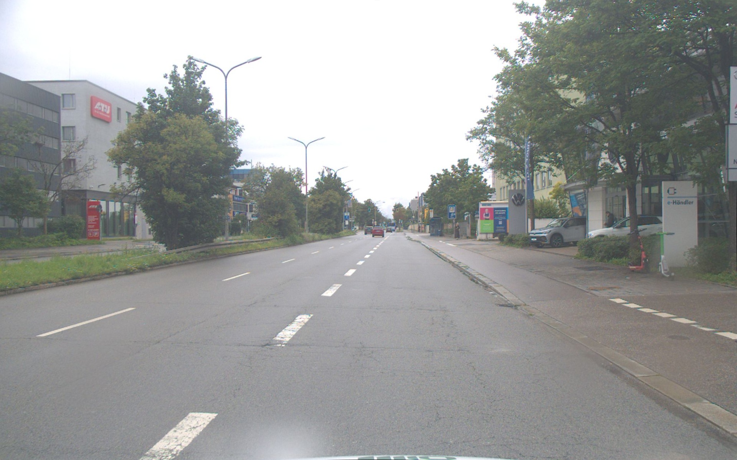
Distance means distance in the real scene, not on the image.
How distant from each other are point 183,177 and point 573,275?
52.1 feet

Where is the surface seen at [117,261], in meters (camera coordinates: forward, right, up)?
(18.68, -7.75, -1.01)

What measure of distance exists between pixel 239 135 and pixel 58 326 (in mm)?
18799

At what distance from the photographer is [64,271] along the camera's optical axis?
1556cm

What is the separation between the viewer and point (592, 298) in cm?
1324

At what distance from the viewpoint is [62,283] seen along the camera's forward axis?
15.0m

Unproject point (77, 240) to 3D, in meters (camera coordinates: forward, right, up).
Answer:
(50.47, -24.19, -1.08)

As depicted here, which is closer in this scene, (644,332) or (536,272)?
(644,332)

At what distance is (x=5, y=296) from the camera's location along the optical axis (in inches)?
496

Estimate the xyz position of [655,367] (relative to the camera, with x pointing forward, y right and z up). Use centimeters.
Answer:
(689, 312, -150)

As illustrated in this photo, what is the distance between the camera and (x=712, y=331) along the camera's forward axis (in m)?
8.87

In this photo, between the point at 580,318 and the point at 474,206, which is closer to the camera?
the point at 580,318

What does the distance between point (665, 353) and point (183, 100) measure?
2385 centimetres

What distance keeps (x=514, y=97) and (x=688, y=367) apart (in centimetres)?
1878

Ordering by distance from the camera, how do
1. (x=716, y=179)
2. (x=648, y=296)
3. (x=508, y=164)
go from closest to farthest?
(x=648, y=296)
(x=716, y=179)
(x=508, y=164)

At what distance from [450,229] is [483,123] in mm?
35424

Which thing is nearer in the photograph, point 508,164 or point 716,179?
point 716,179

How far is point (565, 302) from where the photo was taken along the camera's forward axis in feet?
42.9

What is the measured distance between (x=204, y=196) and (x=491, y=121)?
2139 centimetres

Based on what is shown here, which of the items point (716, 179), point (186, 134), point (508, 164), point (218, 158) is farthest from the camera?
point (508, 164)

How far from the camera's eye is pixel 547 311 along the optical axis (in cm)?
1188

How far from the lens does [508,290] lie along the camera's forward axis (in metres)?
15.2

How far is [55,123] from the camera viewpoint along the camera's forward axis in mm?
53684
